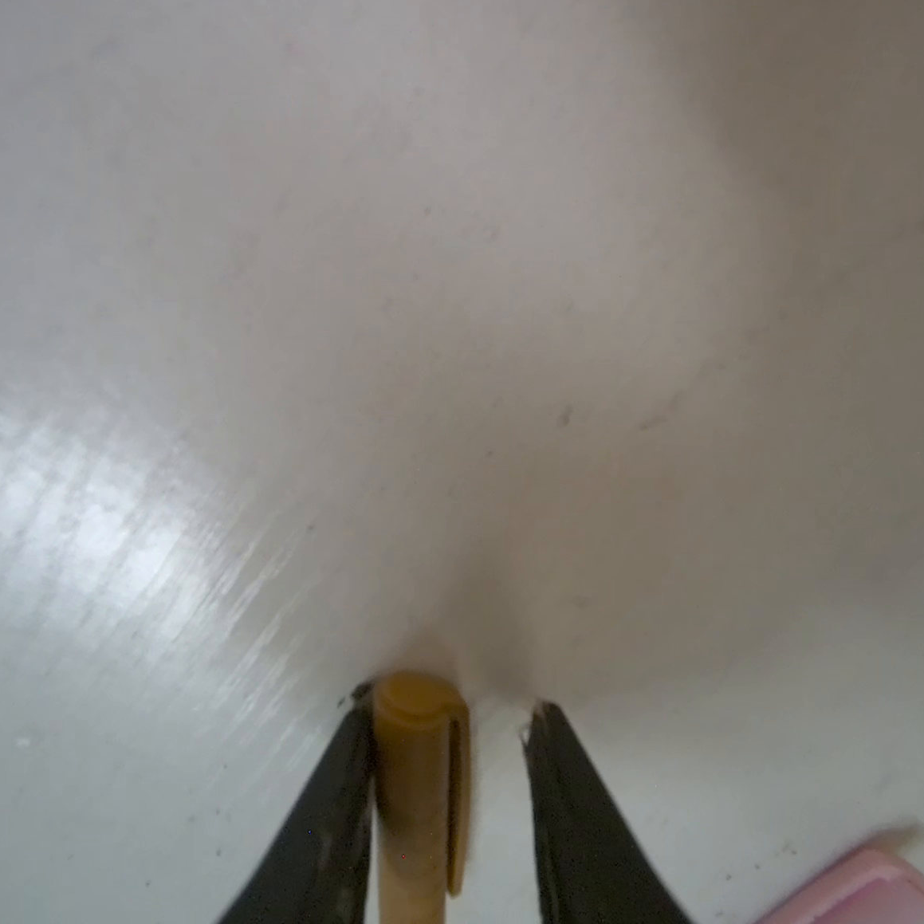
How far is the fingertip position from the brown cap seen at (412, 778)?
0.010 meters

